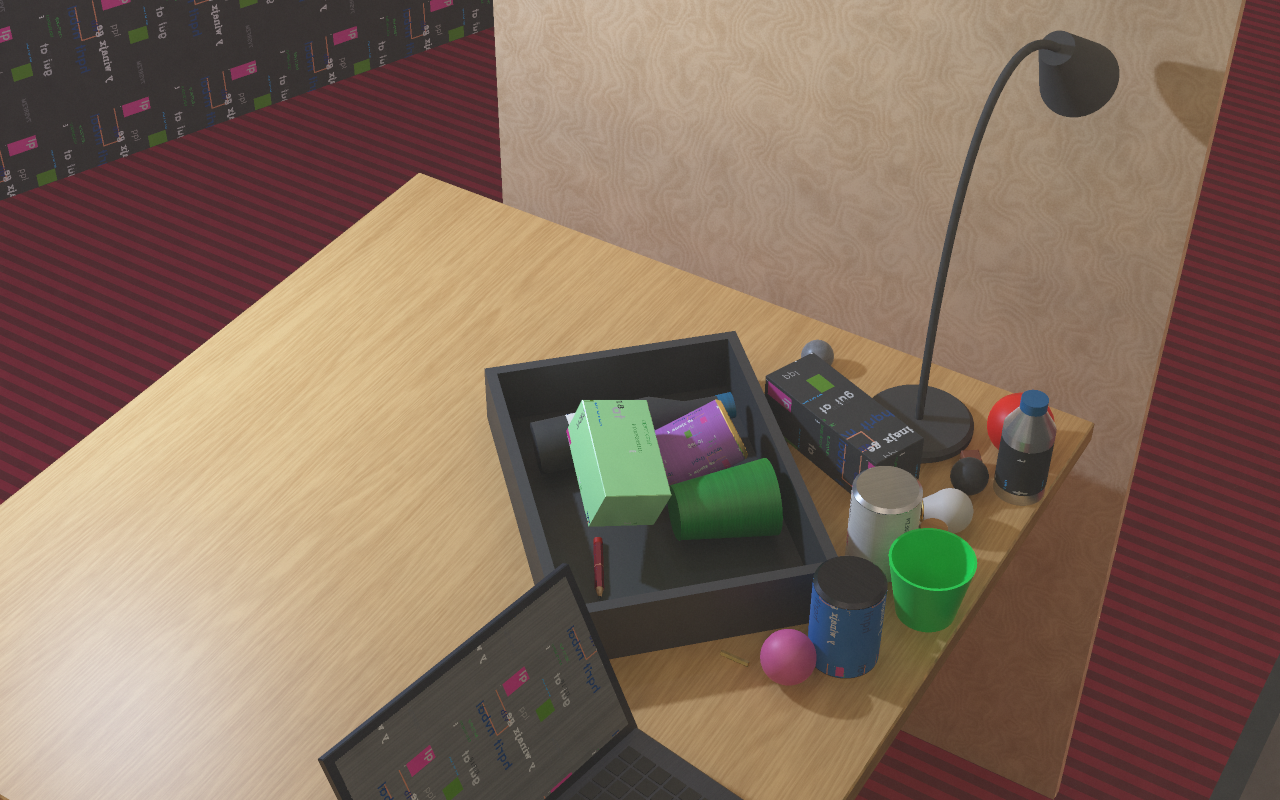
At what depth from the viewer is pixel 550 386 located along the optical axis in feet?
7.300

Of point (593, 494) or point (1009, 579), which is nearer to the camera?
point (593, 494)

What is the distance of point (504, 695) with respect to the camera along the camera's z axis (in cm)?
176.8

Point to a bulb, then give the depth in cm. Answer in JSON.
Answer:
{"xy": [948, 509], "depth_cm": 207.4}

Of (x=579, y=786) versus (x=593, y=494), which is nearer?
(x=579, y=786)

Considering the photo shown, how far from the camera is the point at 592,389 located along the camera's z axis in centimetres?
224.4

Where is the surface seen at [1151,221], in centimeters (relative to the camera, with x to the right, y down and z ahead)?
(61.3, -21.4, 229.6)

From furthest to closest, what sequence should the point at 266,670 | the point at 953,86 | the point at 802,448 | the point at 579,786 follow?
the point at 953,86
the point at 802,448
the point at 266,670
the point at 579,786

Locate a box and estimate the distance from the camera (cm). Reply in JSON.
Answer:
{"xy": [838, 422], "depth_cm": 213.7}

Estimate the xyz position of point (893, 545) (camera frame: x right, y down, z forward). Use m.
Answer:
(0.263, 0.151, 1.984)

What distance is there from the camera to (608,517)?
202.1 centimetres

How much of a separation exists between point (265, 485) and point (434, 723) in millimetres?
540

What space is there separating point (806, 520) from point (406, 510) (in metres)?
0.448

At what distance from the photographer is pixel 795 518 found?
81.42 inches

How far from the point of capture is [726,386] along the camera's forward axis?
90.11 inches

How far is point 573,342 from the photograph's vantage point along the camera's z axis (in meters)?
2.356

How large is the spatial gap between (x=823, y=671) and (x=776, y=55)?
2.890ft

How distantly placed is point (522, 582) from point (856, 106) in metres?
0.796

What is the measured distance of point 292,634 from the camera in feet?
6.523
